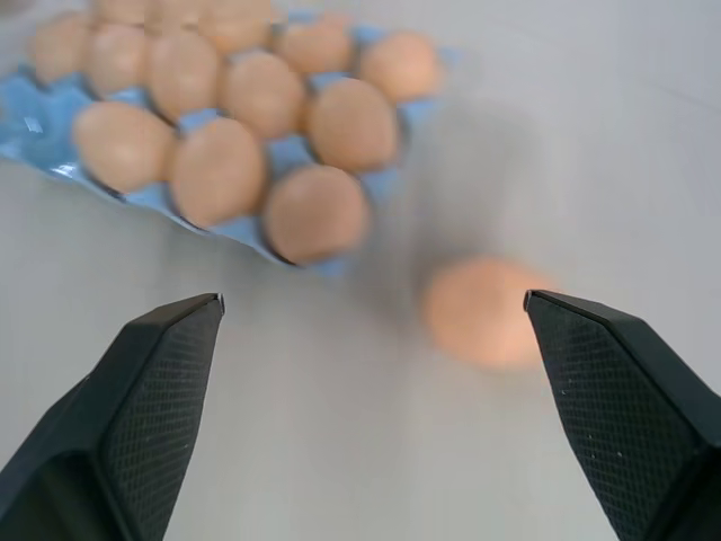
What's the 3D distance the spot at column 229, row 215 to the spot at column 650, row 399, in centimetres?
Close to 15.5 centimetres.

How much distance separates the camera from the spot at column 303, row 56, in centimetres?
Depth: 21.5 centimetres.

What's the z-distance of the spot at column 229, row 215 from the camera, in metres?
I'd say 0.180 metres.

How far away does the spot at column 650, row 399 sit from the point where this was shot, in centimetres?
The depth is 6.2 centimetres.

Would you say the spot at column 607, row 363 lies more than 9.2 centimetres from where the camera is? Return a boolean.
false

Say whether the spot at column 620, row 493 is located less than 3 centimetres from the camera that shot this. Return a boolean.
false

